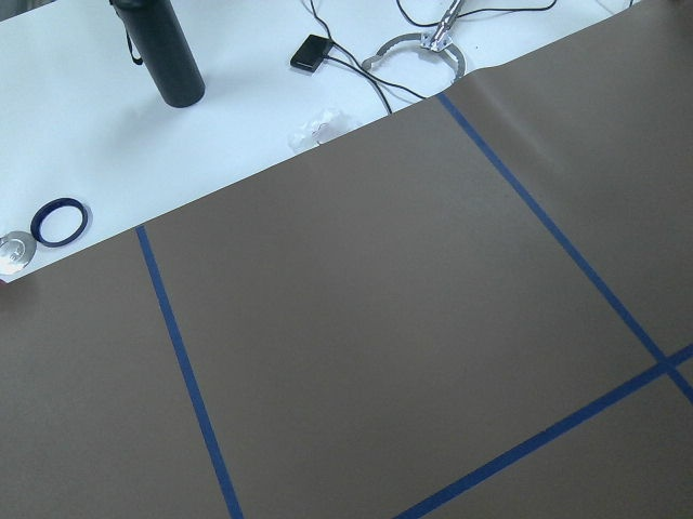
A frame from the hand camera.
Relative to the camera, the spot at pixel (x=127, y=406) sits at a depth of 49.0 centimeters.
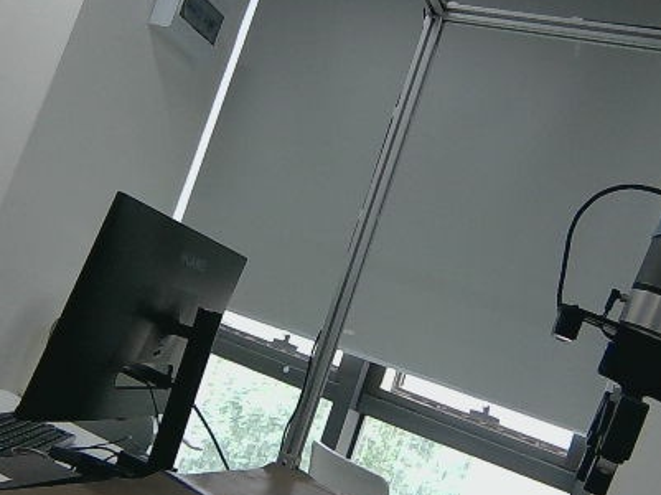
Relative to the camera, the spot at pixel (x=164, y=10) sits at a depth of 255.2 centimeters.
